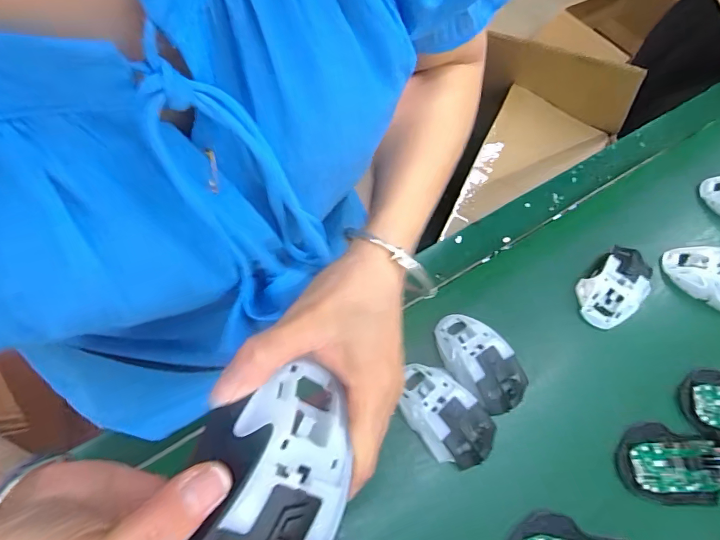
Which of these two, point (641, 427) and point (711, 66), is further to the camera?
point (711, 66)

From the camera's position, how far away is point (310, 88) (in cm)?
17.1

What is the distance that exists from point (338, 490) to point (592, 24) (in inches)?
73.97

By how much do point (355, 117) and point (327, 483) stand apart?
170 mm

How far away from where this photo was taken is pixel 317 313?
208mm

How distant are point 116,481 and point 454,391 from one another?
288 millimetres

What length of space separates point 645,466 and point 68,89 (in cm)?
51.7

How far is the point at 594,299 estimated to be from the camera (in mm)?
460

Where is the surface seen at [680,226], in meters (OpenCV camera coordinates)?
(0.436, -0.059, 0.525)

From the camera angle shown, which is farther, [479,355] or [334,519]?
[479,355]

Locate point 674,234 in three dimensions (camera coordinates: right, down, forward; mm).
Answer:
(421, -47, 517)

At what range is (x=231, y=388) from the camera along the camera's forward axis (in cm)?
18.9

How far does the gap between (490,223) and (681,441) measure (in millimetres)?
317

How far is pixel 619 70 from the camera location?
0.49 m

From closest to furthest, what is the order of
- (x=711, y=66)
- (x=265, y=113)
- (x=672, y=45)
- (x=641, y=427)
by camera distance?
(x=265, y=113) → (x=641, y=427) → (x=711, y=66) → (x=672, y=45)

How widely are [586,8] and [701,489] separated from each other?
5.816 feet

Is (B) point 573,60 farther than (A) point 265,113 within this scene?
Yes

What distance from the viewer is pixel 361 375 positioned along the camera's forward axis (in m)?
0.20

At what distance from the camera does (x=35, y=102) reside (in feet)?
0.41

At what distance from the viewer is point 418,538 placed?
441 mm

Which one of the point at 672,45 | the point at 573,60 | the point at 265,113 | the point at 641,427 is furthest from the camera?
the point at 672,45

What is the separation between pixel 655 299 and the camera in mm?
478

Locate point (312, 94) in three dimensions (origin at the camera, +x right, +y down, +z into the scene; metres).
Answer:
(-0.019, -0.072, 0.173)
